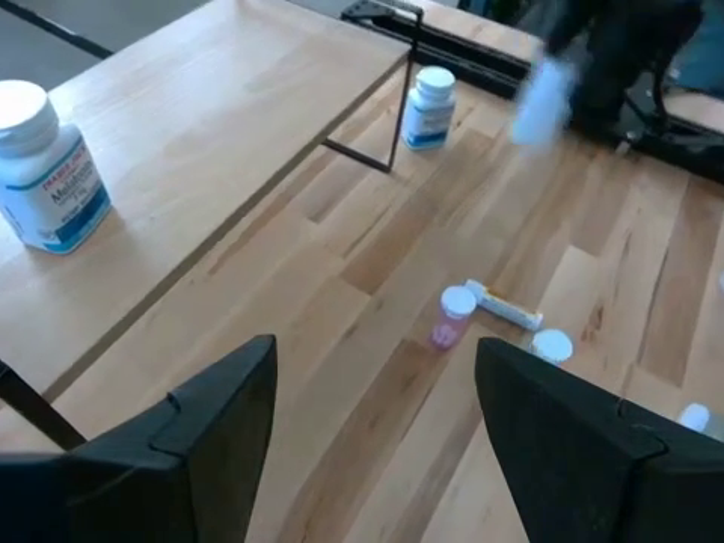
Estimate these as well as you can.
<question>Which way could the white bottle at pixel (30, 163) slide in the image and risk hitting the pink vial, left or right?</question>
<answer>right</answer>
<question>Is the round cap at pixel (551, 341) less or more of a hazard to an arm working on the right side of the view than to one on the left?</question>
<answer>more</answer>
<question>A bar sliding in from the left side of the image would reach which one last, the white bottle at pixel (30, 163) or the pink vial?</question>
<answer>the pink vial</answer>
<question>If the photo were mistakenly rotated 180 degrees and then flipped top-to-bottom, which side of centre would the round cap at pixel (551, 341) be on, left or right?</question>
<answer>left</answer>
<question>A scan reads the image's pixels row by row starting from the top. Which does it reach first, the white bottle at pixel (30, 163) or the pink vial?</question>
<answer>the white bottle</answer>
